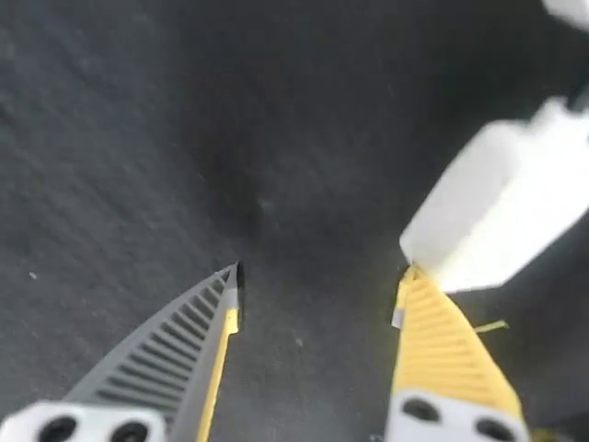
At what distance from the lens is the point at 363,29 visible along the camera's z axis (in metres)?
0.092

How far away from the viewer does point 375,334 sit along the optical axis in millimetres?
164

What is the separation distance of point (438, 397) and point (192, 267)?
8.0cm

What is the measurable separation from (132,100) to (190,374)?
61 millimetres

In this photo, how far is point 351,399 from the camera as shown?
19.4cm

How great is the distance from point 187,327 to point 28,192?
0.054 meters

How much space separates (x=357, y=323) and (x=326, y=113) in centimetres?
8.8

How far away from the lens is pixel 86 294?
0.132 meters

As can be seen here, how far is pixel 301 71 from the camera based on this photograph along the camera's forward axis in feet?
0.314

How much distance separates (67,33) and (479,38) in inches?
3.50

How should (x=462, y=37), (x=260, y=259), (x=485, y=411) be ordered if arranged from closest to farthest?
(x=485, y=411) → (x=462, y=37) → (x=260, y=259)

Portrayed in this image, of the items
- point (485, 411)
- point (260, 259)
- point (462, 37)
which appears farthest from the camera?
point (260, 259)

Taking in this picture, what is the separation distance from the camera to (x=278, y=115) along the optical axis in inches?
4.00

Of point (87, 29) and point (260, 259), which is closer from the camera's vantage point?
point (87, 29)

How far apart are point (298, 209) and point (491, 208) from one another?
50 mm

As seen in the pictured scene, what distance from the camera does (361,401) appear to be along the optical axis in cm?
19.7

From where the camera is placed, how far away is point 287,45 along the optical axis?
0.092 meters

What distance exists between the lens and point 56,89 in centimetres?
9.2

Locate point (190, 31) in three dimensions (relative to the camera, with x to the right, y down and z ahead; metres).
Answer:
(-0.019, -0.038, 0.088)

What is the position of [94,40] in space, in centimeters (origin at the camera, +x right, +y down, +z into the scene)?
(-3.9, -3.6, 8.7)

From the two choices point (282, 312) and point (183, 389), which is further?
point (282, 312)

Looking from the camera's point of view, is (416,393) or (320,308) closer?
(416,393)

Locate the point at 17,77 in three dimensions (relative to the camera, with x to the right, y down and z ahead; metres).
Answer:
(-0.057, -0.029, 0.090)
